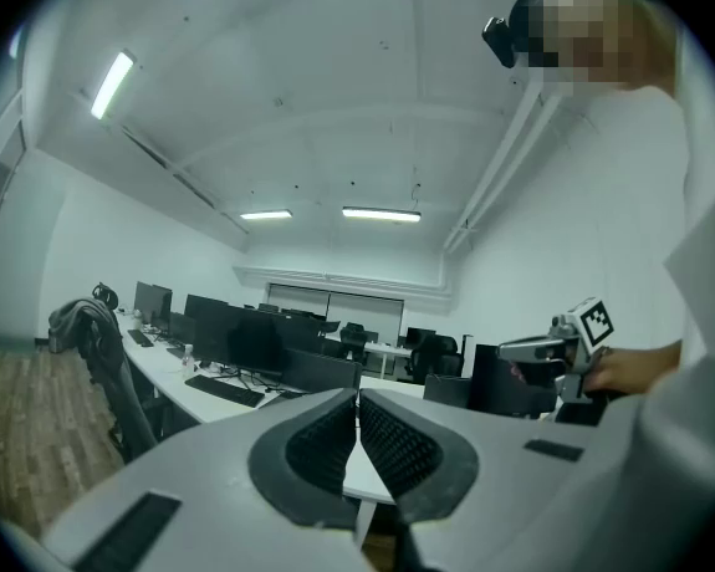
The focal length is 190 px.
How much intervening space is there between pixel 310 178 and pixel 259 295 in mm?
3257

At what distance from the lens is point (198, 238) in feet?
11.194

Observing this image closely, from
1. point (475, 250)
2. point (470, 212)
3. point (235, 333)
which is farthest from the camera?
point (475, 250)

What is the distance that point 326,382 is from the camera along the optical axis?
103.6 cm

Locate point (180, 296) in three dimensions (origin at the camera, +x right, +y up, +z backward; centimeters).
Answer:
(-369.9, -19.0, -304.1)

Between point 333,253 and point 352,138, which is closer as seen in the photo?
point 352,138

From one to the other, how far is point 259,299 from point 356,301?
2.597m

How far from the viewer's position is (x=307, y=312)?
4283 mm

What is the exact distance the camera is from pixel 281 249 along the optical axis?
4633 mm

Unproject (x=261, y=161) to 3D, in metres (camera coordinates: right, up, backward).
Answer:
(-1.592, 2.122, -2.624)

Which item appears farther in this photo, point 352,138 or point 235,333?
point 352,138

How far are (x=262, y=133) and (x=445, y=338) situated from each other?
3.343 meters

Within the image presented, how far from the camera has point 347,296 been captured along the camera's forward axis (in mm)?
4432

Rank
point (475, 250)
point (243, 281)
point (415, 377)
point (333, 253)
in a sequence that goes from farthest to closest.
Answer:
point (243, 281) → point (333, 253) → point (475, 250) → point (415, 377)

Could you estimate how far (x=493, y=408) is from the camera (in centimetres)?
71.4

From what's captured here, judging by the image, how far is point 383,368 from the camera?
328.6 centimetres

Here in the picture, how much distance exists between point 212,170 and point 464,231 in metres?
4.757

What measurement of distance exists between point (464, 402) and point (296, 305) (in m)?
4.335

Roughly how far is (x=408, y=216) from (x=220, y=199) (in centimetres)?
432.0

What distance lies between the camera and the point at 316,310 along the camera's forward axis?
4478 mm

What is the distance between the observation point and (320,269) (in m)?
4.283

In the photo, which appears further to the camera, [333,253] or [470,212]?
[333,253]

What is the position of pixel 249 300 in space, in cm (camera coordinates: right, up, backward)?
(-294.7, -37.5, -466.2)
